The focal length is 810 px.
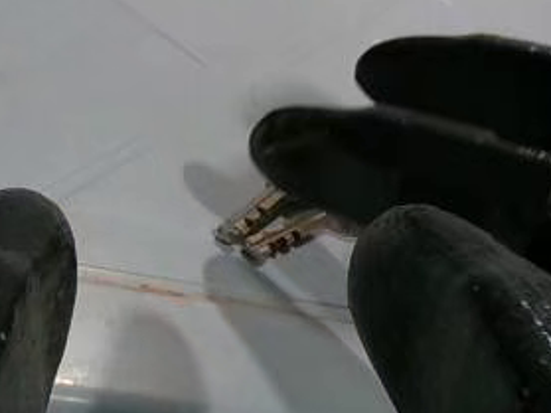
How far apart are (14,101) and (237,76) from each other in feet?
0.277

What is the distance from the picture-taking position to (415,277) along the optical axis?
91mm

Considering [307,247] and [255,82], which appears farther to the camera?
[255,82]

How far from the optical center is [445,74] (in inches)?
8.95

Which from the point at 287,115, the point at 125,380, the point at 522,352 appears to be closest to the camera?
the point at 522,352

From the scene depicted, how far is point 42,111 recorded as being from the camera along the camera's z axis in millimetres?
203

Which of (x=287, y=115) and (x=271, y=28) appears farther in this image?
(x=271, y=28)

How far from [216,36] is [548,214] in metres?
0.163

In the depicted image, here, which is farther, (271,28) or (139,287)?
(271,28)

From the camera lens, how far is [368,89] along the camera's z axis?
24.5 centimetres

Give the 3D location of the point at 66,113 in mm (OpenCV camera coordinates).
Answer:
(-55, -25, 206)

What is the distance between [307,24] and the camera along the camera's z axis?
0.328m

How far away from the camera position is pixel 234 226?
7.52 inches

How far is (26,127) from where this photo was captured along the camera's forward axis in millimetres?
195

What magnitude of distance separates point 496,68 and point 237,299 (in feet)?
0.314

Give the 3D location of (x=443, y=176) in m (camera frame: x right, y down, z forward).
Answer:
(0.033, -0.006, 0.165)

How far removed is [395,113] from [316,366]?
5.5 cm

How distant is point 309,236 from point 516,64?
0.230ft

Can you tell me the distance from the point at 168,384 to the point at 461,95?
0.122 meters

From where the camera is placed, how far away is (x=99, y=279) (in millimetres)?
161

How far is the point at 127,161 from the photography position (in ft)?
0.655

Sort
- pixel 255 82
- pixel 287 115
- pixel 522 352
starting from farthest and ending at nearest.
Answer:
pixel 255 82 > pixel 287 115 > pixel 522 352

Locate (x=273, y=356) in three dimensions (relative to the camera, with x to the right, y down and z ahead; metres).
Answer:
(-0.001, 0.030, 0.163)
